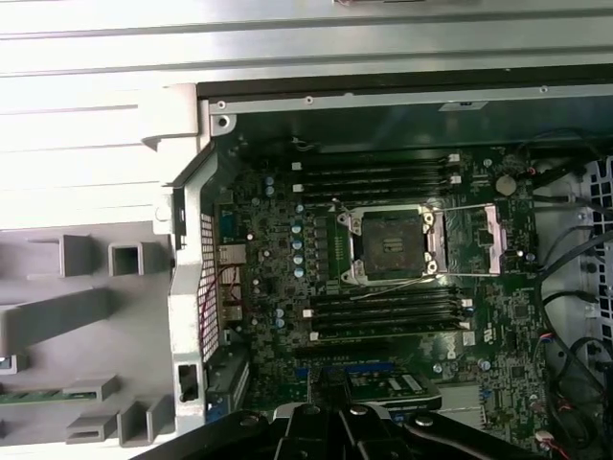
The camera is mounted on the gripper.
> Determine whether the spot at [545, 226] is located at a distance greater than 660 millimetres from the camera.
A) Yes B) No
B
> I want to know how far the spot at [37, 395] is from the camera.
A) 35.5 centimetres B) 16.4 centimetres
A
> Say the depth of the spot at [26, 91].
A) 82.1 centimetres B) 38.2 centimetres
B
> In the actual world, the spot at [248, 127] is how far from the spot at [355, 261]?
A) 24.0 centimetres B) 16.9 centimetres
B
